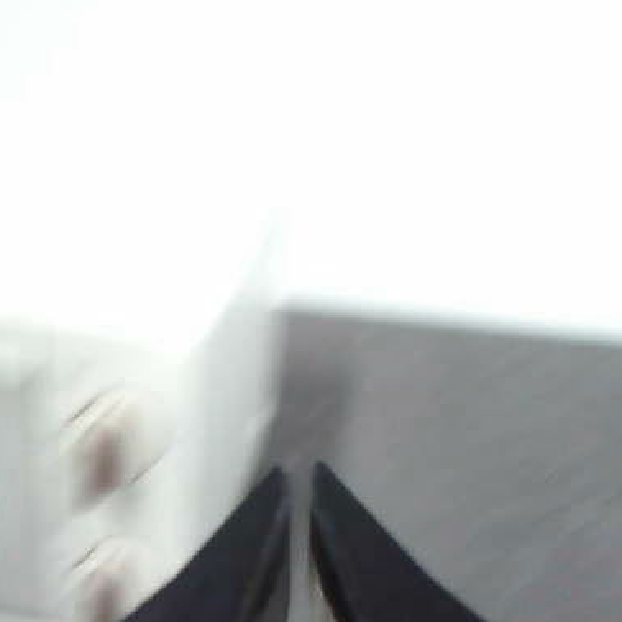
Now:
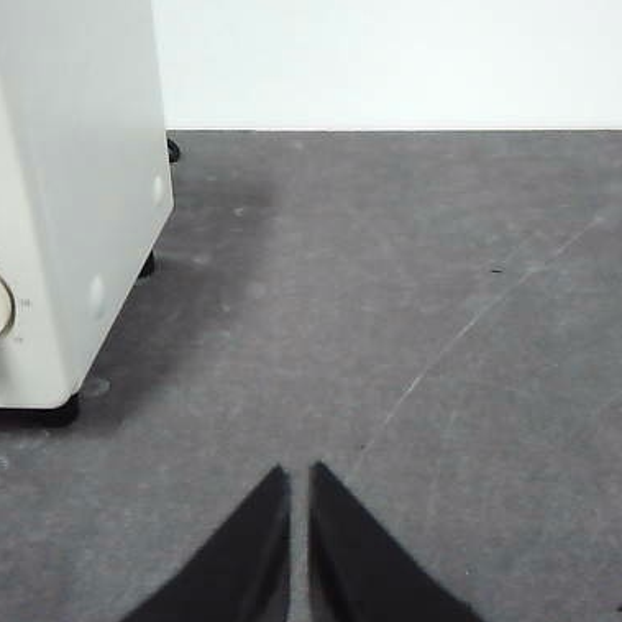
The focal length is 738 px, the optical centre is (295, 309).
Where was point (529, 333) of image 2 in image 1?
[579, 596]
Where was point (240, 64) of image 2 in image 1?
[322, 253]
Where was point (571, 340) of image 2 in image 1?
[617, 609]
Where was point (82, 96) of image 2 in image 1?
[231, 393]
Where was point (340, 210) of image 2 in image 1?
[407, 420]
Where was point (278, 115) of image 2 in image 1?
[350, 297]
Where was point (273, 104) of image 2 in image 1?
[347, 288]
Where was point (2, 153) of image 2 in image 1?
[182, 480]
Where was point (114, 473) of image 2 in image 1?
out of view
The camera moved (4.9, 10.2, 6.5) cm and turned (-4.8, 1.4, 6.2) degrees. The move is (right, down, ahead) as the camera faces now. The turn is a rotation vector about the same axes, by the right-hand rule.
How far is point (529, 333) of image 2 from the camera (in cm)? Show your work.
Same point in image 1: (579, 596)
Lens distortion: small
With the camera's turn undone = (579, 596) rotated by (4.8, -1.4, -6.2) degrees = (576, 495)
Shift in y = 495 - 333 = 162 px
Pixels from centre = 495 - 309 = 186 px
Depth = (focal length × move down - pixels from centre × move ahead) / shift = (738 × 10.2 - 186 × 6.5) / 162 = (7527.6 - 1209) / 162 = 6318.6 / 162 = 39.0 cm
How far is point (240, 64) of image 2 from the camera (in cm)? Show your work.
Same point in image 1: (322, 253)
Lens distortion: small
With the camera's turn undone = (322, 253) rotated by (4.8, -1.4, -6.2) degrees = (295, 189)
Shift in y = 189 - 64 = 125 px
Pixels from centre = 189 - 309 = -120 px
Depth = (focal length × move down - pixels from centre × move ahead) / shift = (738 × 10.2 - (-120) × 6.5) / 125 = (7527.6 - (-780)) / 125 = 8307.6 / 125 = 66.5 cm
